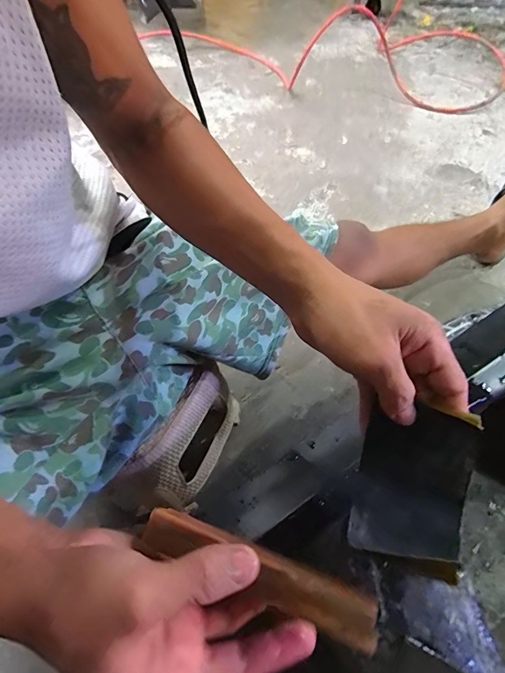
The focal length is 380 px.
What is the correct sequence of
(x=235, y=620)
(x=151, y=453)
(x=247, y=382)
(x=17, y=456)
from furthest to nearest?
1. (x=247, y=382)
2. (x=151, y=453)
3. (x=17, y=456)
4. (x=235, y=620)

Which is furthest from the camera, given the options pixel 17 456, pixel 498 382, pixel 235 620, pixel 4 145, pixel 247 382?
pixel 247 382

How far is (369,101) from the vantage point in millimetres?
1307

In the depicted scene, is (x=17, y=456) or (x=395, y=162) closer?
(x=17, y=456)

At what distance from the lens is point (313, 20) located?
1823mm

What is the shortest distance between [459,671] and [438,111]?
1.450m

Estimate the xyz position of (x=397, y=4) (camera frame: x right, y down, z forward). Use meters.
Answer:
(0.702, -1.612, 1.827)

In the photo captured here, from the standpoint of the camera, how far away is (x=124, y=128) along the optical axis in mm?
310

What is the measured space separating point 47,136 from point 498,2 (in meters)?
2.541

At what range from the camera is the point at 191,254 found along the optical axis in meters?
0.451

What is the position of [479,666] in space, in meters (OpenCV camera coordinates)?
(0.173, 0.251, 0.287)

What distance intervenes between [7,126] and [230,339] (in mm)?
294

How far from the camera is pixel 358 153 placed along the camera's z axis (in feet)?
3.658

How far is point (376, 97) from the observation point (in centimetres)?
130.2

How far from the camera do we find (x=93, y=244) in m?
0.330

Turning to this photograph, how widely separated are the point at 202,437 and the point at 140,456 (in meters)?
0.217

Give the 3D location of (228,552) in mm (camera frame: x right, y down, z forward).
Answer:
(-13, 117, 205)

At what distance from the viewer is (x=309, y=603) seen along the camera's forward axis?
0.198 metres

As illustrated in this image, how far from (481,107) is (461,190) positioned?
47.9cm

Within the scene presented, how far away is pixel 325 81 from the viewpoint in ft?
4.771

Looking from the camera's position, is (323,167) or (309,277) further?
(323,167)

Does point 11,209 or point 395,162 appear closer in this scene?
point 11,209

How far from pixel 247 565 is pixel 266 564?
0.039 feet
